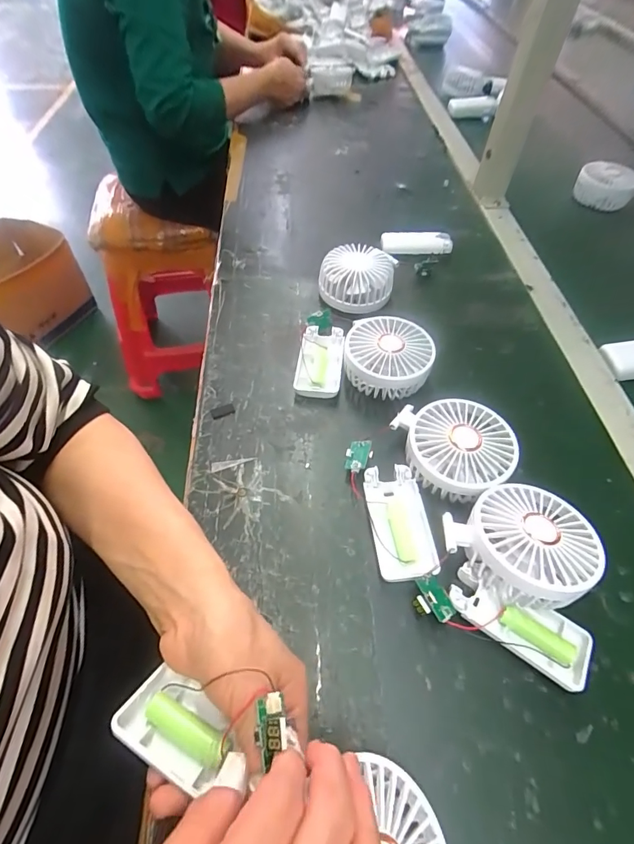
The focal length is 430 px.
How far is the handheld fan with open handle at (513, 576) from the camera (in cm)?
30.8
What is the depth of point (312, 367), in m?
0.43
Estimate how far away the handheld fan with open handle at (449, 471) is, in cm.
35.6
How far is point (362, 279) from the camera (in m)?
0.48
